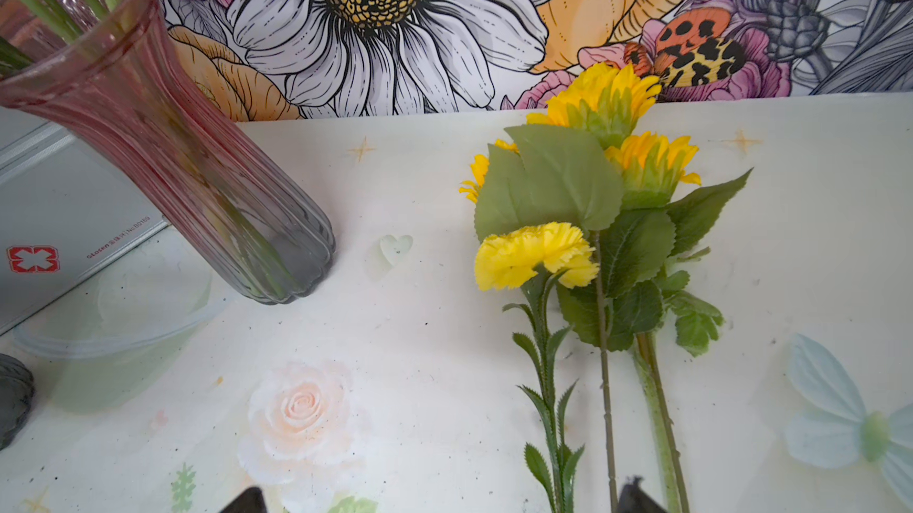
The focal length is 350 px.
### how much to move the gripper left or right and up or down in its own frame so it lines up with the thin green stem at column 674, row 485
The sideways and vertical offset from the gripper's axis to the thin green stem at column 674, row 485 is 15.4 cm to the right and 11.8 cm down.

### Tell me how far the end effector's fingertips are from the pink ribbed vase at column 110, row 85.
The gap is 22.1 cm.

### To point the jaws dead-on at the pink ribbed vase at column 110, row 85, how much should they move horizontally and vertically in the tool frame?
Move 15.4 cm to the left and 9.8 cm up.

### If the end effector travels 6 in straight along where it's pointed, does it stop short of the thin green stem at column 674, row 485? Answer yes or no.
No

